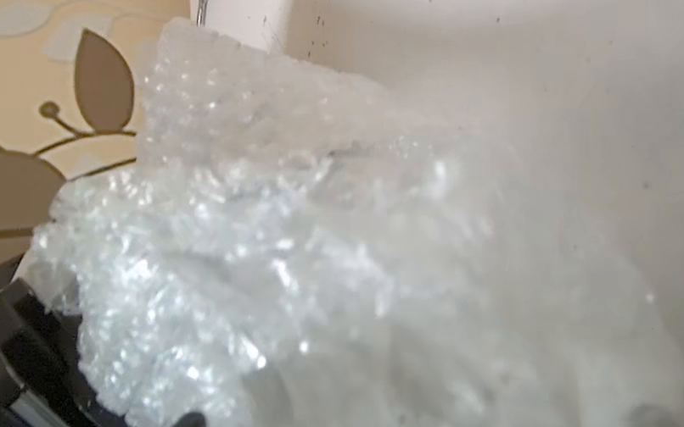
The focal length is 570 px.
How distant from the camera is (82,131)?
0.656 meters

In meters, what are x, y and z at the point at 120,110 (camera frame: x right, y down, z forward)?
(-0.248, -0.114, 0.671)

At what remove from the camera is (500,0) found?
0.127 metres

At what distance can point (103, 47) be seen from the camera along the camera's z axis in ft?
2.197

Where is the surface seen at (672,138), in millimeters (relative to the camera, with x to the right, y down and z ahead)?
(56, -12, 91)

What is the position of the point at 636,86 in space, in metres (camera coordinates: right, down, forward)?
(0.053, -0.021, 0.095)

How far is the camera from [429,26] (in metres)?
0.157

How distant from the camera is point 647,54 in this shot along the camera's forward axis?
93mm

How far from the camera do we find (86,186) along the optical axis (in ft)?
0.427

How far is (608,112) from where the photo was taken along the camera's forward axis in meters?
0.102

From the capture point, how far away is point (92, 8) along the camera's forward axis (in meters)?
0.667

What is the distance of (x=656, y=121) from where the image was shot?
0.306ft
